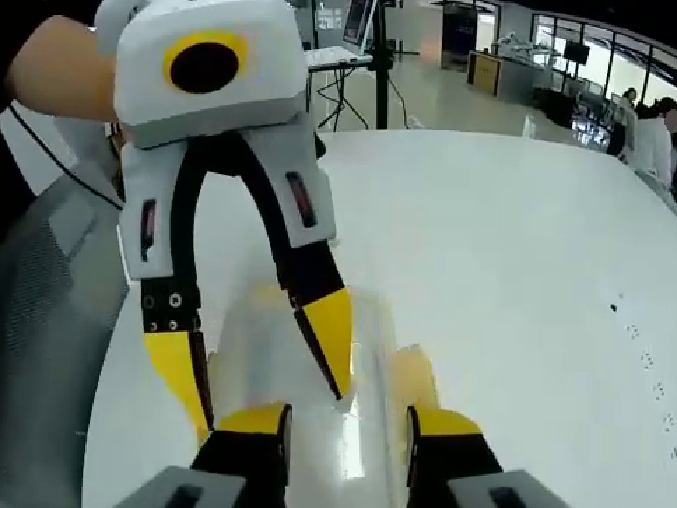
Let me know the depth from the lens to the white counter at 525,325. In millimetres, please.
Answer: 242
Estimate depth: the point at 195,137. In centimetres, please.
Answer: 11.7
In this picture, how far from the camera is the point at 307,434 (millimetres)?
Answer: 189
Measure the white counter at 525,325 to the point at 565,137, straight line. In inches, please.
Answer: 155.4
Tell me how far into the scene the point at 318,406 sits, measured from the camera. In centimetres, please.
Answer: 20.6
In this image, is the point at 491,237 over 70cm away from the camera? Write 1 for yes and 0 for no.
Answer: 0
